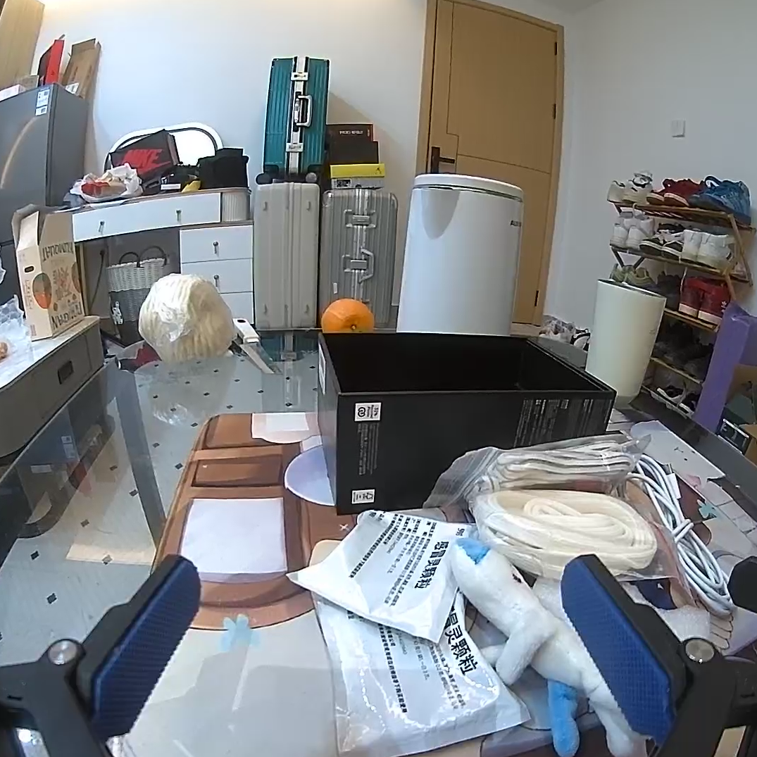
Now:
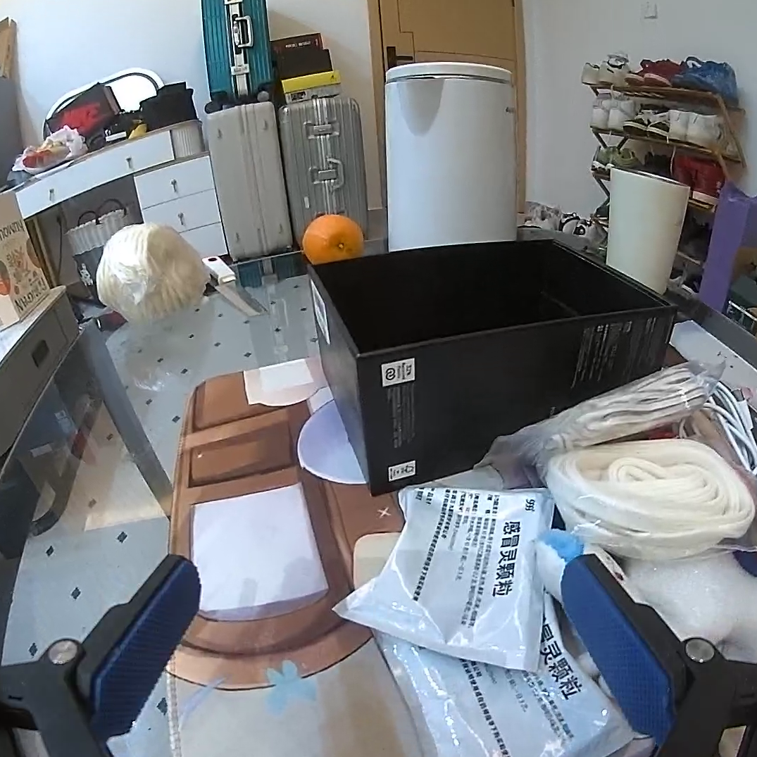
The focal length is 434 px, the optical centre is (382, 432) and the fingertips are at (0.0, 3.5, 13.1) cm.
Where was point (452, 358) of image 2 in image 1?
[412, 408]
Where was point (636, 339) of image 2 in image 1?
[573, 416]
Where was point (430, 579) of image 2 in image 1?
[366, 567]
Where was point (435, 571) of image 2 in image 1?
[372, 563]
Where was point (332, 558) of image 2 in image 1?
[295, 551]
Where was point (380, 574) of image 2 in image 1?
[328, 557]
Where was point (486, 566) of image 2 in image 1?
[414, 568]
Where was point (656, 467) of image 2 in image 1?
[569, 509]
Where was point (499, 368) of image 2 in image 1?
[449, 423]
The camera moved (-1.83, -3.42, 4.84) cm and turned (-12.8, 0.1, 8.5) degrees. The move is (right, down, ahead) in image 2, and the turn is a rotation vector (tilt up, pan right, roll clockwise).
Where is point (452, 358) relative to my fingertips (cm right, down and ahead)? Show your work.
Same point in image 1: (412, 408)
Lens distortion: small
With the camera's turn undone = (412, 408) rotated by (12.8, -0.1, -8.5) degrees = (401, 304)
Disparity in y = 304 − 358 = -54 px
Pixels from centre = 304 − 432 = -128 px
Depth = (focal length × move down − pixels from centre × move ahead) / disparity = (434 × (-3.42) − (-128) × 4.84) / (-54) = (-1484.28 − (-619.52)) / (-54) = -864.76 / (-54) = 16.0 cm
Right of the camera = (x − centre x) × depth / focal length = (452 − 382) × 16.0 / 434 = 2.6 cm
Down from the camera = (y − centre y) × depth / focal length = (358 − 432) × 16.0 / 434 = -2.7 cm
Offset = (right, down, depth) − fingertips = (2.6, -2.7, 16.0) − (0.0, 3.5, 13.1) = (2.6, -6.2, 2.9) cm
Between the fingers? no
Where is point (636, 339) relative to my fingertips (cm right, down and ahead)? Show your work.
Same point in image 1: (573, 416)
Lens distortion: too large to triangulate
Estimated depth ≈ 18.9 cm
Right of the camera ≈ 12.9 cm
Down from the camera ≈ -4.7 cm
Offset = (right, down, depth) − fingertips = (12.9, -4.7, 18.9) − (0.0, 3.5, 13.1) = (12.9, -8.2, 5.8) cm
Between the fingers? no
